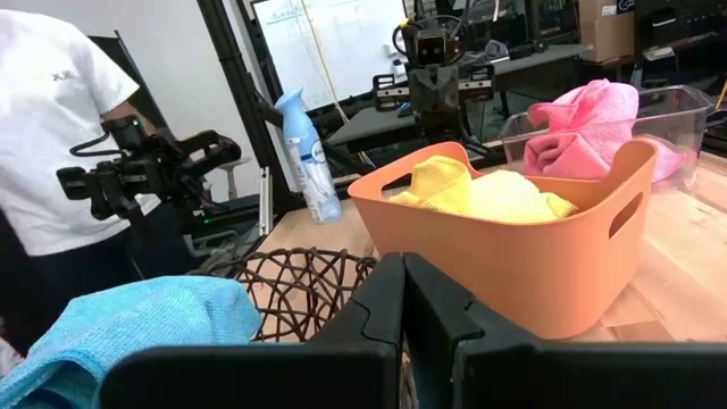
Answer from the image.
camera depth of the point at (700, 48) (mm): 2142
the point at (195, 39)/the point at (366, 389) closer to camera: point at (366, 389)
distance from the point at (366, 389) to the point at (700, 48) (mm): 3015
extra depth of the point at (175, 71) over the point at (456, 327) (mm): 2726
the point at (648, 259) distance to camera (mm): 363
